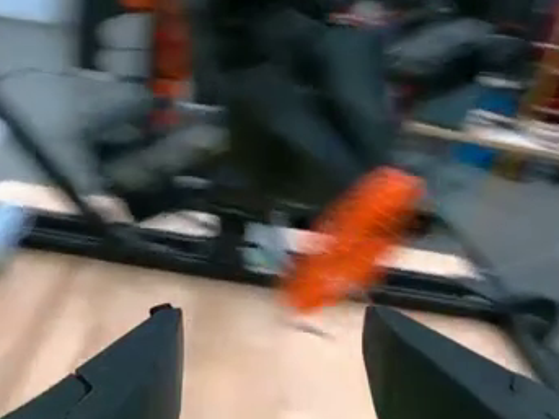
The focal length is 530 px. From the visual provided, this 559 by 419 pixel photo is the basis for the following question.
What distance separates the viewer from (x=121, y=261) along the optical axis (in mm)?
633

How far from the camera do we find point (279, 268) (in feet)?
2.188

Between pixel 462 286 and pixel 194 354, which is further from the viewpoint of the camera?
pixel 462 286

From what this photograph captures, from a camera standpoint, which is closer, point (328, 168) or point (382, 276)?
point (328, 168)

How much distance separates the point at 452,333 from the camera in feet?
2.172

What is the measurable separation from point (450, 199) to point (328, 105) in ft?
12.674

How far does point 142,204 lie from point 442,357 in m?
0.185

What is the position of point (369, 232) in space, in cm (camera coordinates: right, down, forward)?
(2.9, 0.8, 17.7)

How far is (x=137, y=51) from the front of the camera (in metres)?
2.487

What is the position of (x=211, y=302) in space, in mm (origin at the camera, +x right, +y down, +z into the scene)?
(-81, 109, 605)

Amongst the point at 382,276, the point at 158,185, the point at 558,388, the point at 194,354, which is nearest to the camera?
the point at 158,185

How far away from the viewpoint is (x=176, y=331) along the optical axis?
0.296 ft

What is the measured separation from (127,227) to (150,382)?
2.057 ft

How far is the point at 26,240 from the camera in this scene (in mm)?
614

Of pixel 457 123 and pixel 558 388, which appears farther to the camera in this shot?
pixel 457 123

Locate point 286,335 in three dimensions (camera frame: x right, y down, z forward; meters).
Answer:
(0.006, 0.140, 0.581)

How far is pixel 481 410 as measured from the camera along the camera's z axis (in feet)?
0.218

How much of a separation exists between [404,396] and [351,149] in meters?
0.120

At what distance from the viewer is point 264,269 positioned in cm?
66.0

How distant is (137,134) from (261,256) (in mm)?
460

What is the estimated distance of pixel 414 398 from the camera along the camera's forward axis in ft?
0.274

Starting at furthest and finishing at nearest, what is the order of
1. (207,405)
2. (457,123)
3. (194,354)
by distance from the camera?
1. (457,123)
2. (194,354)
3. (207,405)

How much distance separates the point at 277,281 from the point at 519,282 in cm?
259.5
